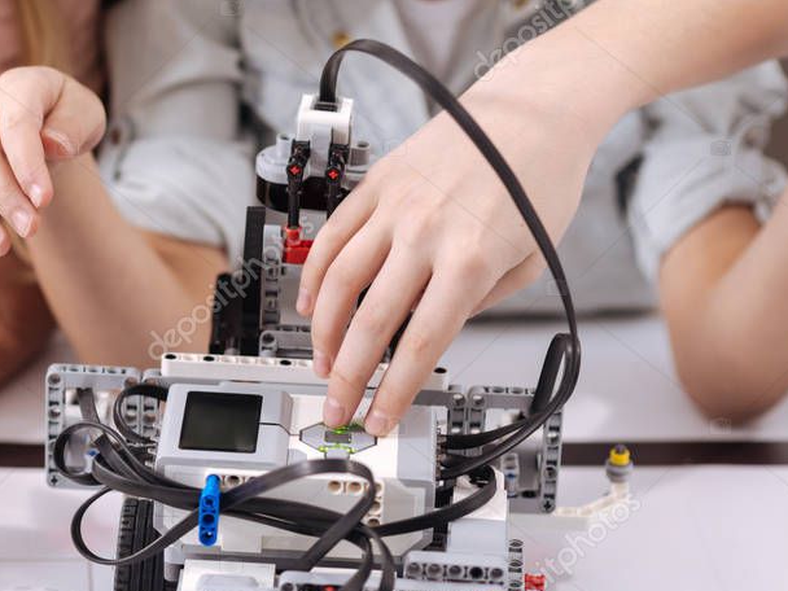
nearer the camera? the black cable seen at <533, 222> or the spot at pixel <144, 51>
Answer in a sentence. Between the spot at pixel <144, 51> and the black cable seen at <533, 222>, the nearer to the camera turns out to be the black cable seen at <533, 222>.
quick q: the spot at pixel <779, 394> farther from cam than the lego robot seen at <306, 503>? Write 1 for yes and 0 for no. 1
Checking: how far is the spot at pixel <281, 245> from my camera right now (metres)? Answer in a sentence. From where the picture was taken, the spot at pixel <281, 245> is about 0.923 metres away.
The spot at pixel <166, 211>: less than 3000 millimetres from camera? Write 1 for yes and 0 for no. 1
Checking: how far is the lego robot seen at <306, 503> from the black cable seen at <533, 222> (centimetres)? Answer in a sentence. A straight line from the lego robot seen at <306, 503> to the black cable seen at <533, 222> would be 13.9 centimetres long.
